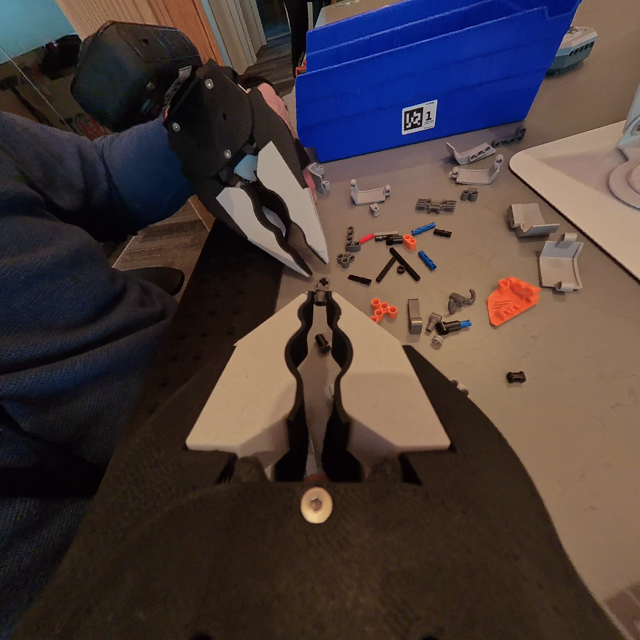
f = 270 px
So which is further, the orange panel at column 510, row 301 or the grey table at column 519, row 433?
orange panel
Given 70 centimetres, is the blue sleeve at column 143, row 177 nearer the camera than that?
Yes
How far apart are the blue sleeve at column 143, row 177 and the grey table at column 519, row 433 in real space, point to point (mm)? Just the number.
446
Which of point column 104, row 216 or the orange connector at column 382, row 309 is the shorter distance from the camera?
orange connector at column 382, row 309
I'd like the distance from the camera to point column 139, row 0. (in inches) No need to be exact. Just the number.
17
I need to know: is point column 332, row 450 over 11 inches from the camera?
No
